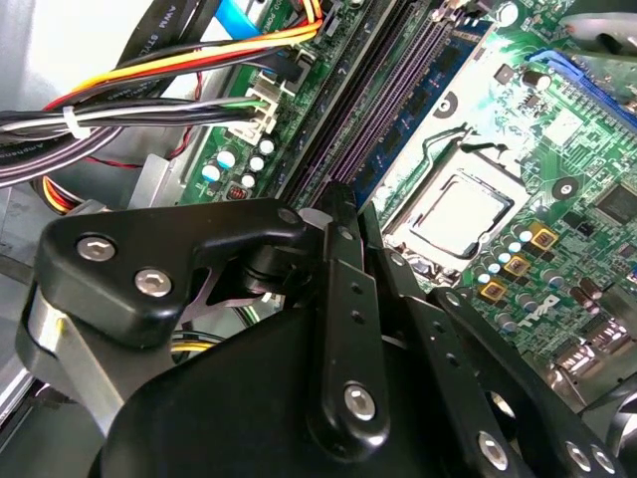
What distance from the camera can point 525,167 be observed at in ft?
0.588

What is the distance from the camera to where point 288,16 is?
147 millimetres

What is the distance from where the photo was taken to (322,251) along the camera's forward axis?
118 mm

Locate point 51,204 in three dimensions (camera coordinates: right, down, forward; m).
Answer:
(-0.106, -0.012, 0.155)

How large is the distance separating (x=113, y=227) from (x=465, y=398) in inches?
3.07

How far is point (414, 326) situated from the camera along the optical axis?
95 mm

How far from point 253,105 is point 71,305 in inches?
3.70

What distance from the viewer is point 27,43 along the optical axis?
0.170 meters

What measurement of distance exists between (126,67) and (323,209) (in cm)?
8.2

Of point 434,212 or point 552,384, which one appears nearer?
point 434,212

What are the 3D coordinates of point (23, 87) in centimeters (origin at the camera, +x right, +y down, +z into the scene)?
(-13.5, -6.8, 17.9)

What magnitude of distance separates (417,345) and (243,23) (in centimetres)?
10.2

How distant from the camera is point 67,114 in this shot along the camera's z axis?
0.365 feet

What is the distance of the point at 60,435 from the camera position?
7.87 inches

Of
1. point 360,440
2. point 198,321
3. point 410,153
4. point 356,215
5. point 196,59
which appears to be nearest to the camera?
point 360,440

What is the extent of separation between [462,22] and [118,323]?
0.148 metres

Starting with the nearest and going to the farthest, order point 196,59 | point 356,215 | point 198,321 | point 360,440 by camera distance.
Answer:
point 360,440 → point 196,59 → point 356,215 → point 198,321

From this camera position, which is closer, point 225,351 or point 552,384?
point 225,351

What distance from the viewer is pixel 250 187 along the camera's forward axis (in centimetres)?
17.4

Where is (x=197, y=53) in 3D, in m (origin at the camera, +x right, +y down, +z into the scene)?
(-0.033, -0.051, 0.109)

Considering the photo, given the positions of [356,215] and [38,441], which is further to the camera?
[38,441]

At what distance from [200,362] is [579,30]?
0.488ft

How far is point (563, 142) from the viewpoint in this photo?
0.570 feet
